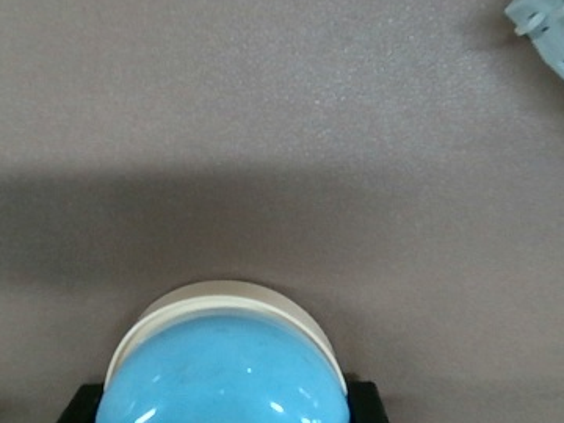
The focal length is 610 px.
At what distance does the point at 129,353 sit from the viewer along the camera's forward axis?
0.438 ft

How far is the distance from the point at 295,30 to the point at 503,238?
74 millimetres

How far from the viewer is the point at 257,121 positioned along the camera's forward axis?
15.0cm

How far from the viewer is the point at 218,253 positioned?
154mm

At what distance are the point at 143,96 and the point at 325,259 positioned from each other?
2.41 inches

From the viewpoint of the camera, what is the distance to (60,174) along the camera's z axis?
15.1cm

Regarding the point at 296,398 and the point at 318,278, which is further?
the point at 318,278

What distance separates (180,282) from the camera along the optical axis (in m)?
0.155

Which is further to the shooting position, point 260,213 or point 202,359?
point 260,213

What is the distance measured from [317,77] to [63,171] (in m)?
0.068

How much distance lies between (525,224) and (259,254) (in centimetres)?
6.8

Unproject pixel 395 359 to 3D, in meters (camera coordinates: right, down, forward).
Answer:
(0.029, 0.038, 0.158)

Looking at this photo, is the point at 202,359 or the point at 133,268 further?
the point at 133,268

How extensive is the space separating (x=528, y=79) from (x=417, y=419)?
0.299 ft

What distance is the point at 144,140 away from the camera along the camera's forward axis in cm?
15.0

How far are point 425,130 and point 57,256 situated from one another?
0.098m

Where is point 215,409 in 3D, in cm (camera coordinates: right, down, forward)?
(-1.3, 3.9, 12.1)

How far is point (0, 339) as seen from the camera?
15.4cm

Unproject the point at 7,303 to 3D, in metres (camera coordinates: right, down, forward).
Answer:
(-0.070, 0.023, 0.154)

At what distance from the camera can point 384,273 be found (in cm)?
15.6

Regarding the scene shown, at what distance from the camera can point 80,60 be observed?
0.148 meters
